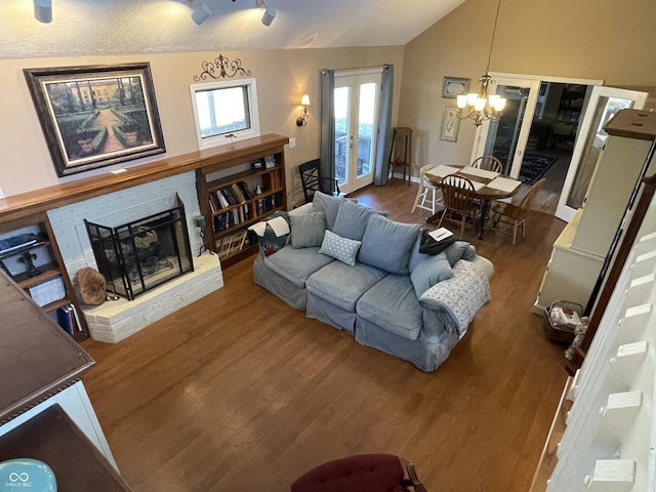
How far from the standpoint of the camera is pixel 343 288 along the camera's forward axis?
3.52m

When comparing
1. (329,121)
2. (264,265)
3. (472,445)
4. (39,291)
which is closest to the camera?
(472,445)

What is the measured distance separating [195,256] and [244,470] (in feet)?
8.03

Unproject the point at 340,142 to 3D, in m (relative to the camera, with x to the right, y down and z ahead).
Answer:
(0.21, -1.70, 6.36)

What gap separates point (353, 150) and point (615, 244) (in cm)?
432

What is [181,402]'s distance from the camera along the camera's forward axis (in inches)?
117

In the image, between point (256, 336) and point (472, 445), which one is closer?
point (472, 445)

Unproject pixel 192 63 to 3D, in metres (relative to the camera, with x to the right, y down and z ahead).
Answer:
(-1.38, -1.86, 3.91)

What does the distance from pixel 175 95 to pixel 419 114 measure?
4.41m

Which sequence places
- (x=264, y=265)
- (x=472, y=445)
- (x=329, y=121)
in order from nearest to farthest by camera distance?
(x=472, y=445) → (x=264, y=265) → (x=329, y=121)

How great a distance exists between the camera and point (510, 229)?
18.3 ft

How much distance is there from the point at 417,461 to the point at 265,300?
7.11ft

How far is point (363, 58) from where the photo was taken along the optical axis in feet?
19.6

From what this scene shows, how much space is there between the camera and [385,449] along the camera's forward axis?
265 cm

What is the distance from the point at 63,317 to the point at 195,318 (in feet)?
3.66

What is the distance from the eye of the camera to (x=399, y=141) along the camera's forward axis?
282 inches

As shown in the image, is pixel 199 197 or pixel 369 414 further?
pixel 199 197

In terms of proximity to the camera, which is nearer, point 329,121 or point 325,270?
point 325,270

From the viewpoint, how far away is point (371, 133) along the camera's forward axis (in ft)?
22.3

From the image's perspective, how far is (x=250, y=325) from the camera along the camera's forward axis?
376 cm

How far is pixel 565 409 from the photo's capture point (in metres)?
2.58

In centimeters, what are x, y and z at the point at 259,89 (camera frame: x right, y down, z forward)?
(-83, -191, 471)

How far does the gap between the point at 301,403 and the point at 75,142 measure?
9.43ft
